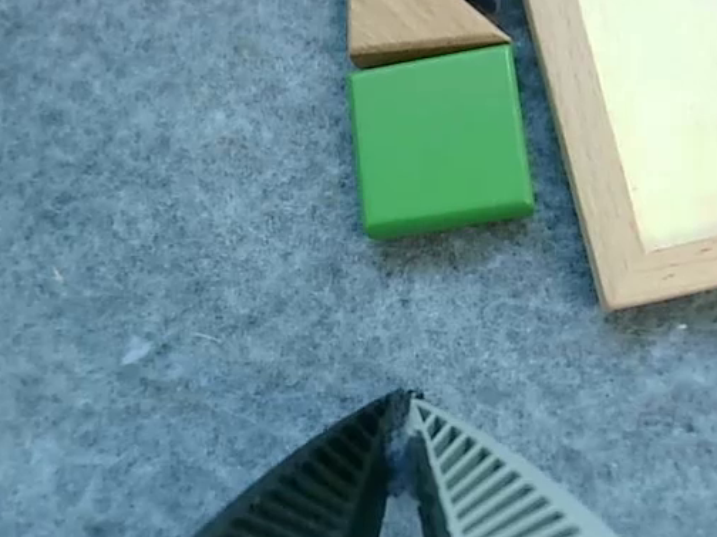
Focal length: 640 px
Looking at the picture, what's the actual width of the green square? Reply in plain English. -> Around 3.4 cm, I'd say.
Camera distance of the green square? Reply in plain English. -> About 13.0 cm from the camera.
